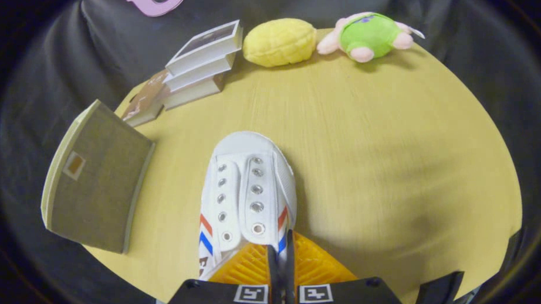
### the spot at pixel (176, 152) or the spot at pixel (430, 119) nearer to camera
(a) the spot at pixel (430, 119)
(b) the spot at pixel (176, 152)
a

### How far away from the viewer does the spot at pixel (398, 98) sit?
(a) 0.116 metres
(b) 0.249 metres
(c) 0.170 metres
b

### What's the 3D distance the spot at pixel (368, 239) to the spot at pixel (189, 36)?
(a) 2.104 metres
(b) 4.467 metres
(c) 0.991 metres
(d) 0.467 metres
c

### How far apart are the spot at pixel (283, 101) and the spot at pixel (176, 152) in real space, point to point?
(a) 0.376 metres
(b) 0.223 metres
b

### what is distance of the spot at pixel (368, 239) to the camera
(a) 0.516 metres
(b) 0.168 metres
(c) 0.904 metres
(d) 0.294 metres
b

